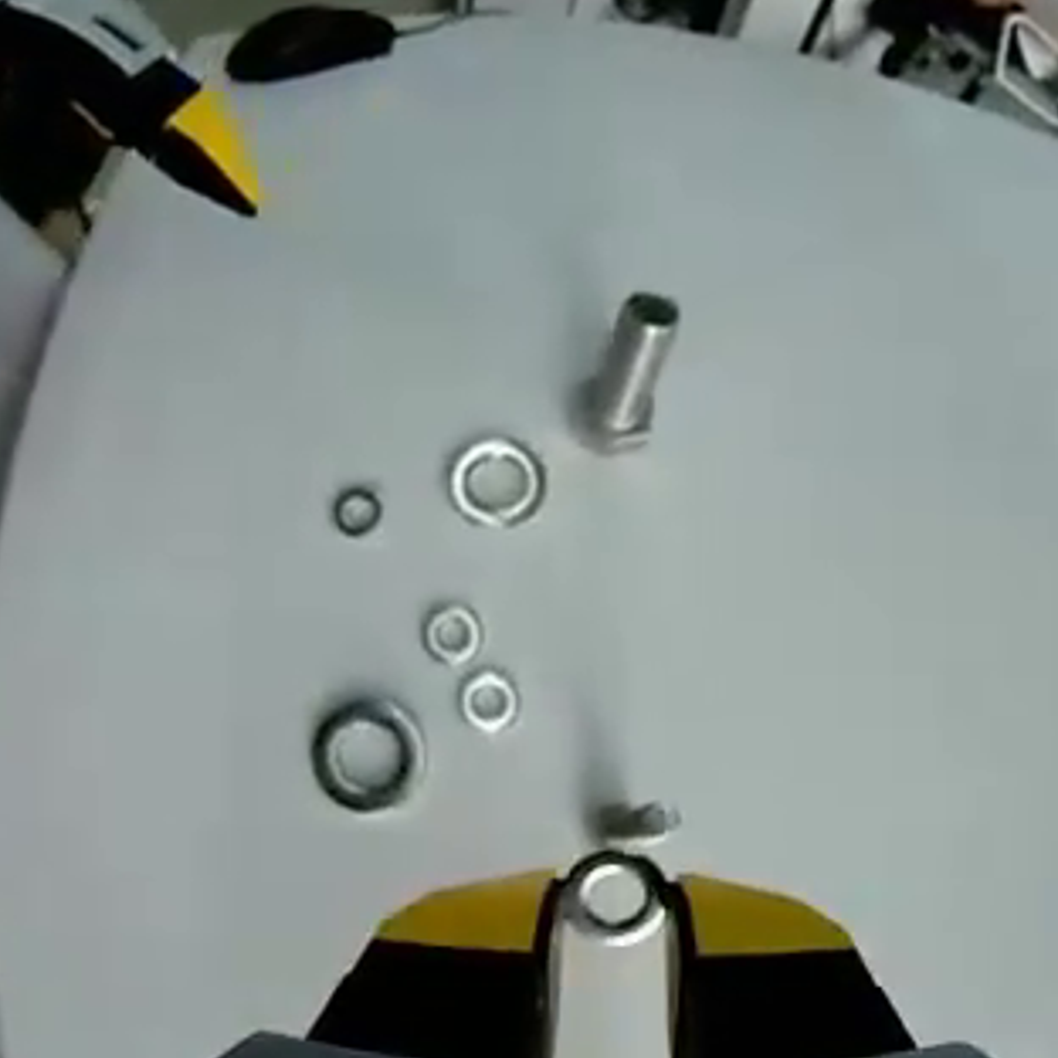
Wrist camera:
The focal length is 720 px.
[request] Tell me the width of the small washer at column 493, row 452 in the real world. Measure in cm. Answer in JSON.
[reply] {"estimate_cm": 3.4}
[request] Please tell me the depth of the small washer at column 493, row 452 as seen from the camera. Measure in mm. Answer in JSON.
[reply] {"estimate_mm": 260}
